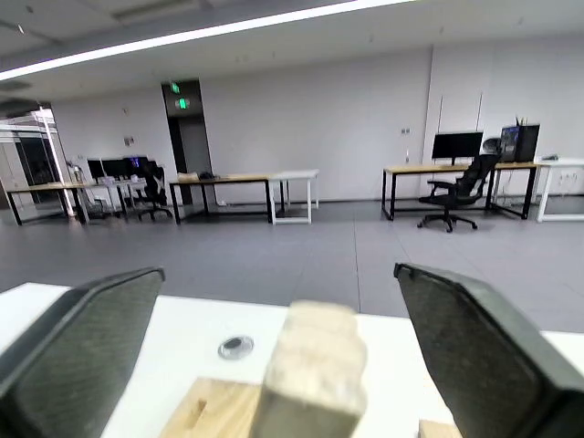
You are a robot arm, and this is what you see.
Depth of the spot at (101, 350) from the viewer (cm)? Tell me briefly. Relative to the camera, the spot at (101, 350) sits at a depth of 6.6 cm.
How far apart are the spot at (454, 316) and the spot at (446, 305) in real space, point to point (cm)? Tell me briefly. The spot at (454, 316) and the spot at (446, 305) are 0.4 cm apart.
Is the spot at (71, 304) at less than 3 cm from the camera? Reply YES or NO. NO
